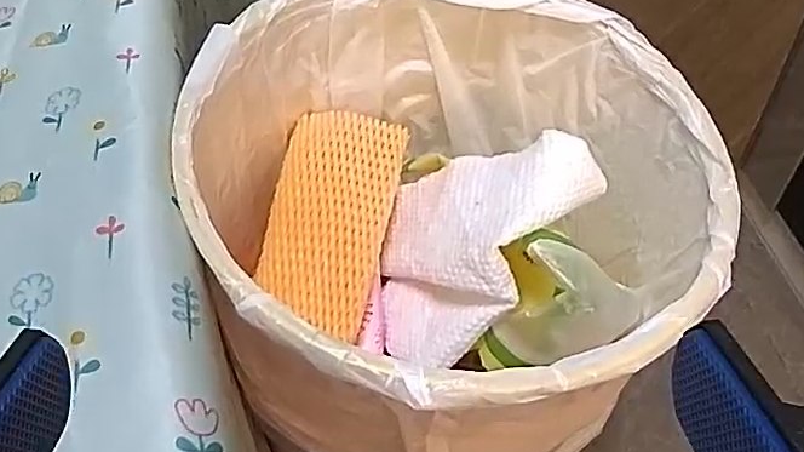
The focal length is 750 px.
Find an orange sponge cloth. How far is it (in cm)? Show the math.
Position in the image: (327, 212)
Endpoints: (270, 205), (385, 235)
Span in pixels = √((385 − 270)² + (235 − 205)²) = 119 px
Actual span ≈ 6.1 cm
Depth = focal length × actual span ÷ span in pixels = 750 × 6.1 ÷ 119 = 38.4 cm
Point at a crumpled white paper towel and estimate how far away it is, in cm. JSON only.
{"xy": [478, 224], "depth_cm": 34.0}
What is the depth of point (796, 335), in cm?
100.2
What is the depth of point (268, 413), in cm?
33.0
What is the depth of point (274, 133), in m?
0.405
